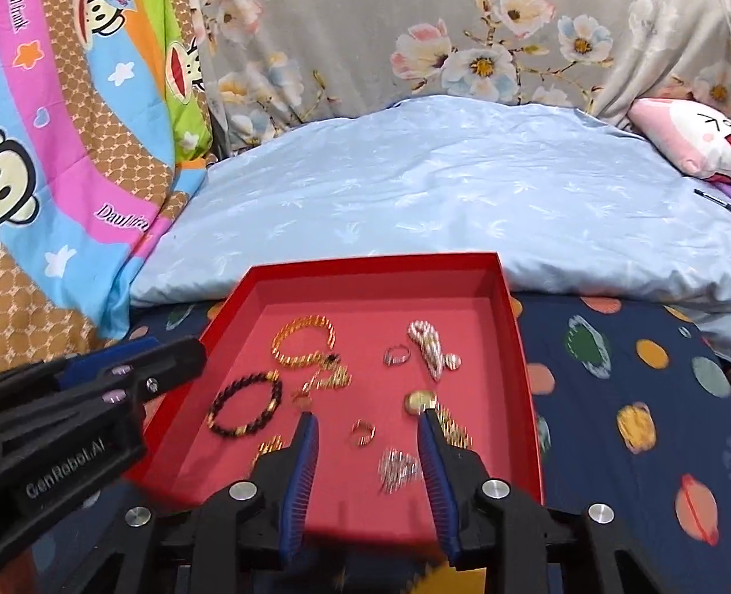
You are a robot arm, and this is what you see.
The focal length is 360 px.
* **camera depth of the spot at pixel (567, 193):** 0.44 m
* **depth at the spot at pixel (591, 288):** 0.30 m
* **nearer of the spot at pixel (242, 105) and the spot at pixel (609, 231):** the spot at pixel (609, 231)
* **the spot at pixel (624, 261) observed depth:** 0.29 m
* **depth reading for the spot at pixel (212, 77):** 0.83 m
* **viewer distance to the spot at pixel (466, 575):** 0.14 m
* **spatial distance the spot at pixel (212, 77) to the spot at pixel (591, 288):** 1.05 m
